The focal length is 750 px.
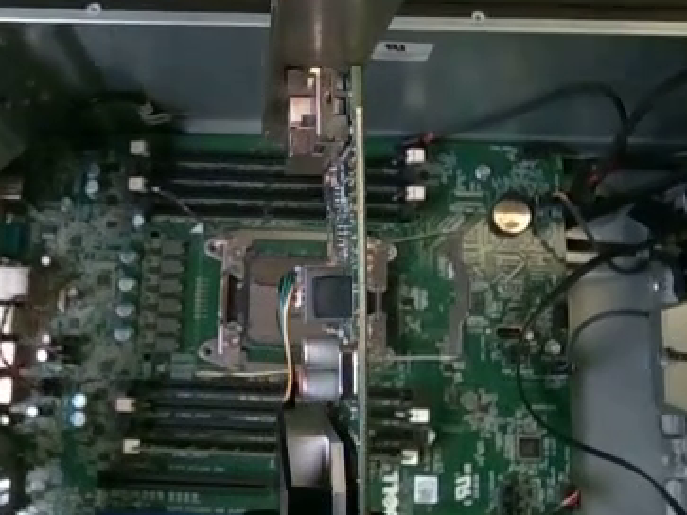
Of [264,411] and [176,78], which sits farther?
[264,411]

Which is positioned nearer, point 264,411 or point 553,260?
point 264,411

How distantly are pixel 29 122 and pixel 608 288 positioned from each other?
318 mm

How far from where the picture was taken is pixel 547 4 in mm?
274

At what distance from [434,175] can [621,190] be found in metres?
0.11

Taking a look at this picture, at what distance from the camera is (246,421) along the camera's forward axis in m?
0.38

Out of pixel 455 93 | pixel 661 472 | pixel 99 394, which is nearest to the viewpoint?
pixel 455 93

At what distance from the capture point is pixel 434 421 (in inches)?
15.48

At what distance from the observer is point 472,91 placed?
13.84 inches

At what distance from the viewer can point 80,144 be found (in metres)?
0.40

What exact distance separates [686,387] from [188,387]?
9.07 inches

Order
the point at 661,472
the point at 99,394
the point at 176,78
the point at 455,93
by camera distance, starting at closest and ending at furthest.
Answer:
the point at 176,78, the point at 455,93, the point at 99,394, the point at 661,472

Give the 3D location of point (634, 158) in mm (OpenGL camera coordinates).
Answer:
(160, 55, -432)

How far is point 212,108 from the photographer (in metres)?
0.38

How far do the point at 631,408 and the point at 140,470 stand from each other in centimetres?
26.1

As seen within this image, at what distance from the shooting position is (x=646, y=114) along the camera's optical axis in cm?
37.0

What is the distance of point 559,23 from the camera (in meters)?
0.27

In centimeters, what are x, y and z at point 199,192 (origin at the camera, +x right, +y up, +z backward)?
(-7.9, 3.6, -40.2)

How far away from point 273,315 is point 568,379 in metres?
0.16

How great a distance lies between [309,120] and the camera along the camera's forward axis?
140 millimetres

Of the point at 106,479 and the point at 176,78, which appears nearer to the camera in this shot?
the point at 176,78

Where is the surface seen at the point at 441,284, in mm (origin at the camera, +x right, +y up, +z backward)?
(51, -15, -405)

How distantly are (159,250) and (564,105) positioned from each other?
0.711ft
